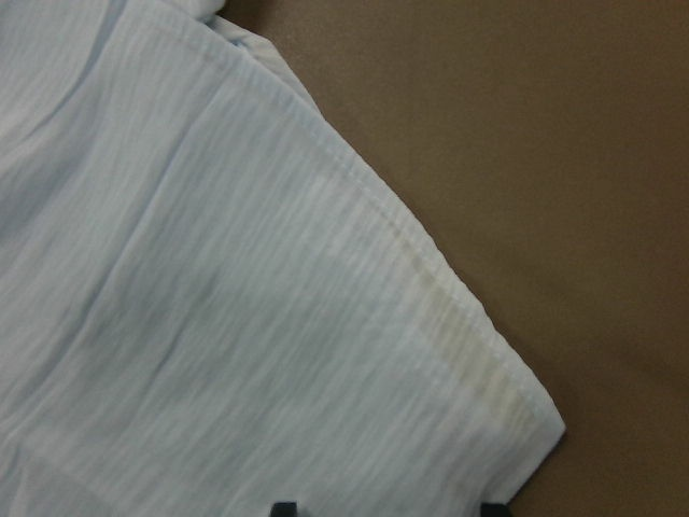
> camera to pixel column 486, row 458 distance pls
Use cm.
14.8 centimetres
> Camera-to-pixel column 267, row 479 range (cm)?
15.7 centimetres
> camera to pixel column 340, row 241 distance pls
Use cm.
16.3 centimetres
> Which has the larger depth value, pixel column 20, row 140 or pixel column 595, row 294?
Pixel column 20, row 140
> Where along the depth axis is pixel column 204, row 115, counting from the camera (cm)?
17.8 centimetres
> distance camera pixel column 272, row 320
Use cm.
16.4 centimetres
